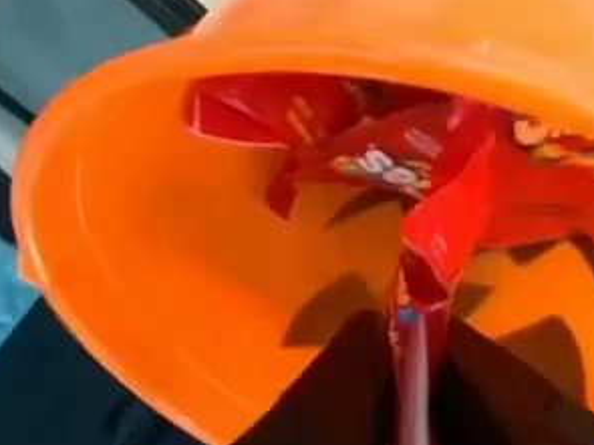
Looking at this photo, what's the depth of the spot at pixel (47, 216)?
Around 11.8cm
Compute the norm of the vector from the spot at pixel (546, 29) to the spot at pixel (345, 381).
Around 4.8cm
Out of the spot at pixel (244, 397) and the spot at pixel (268, 425), which one is the farther away?
The spot at pixel (244, 397)
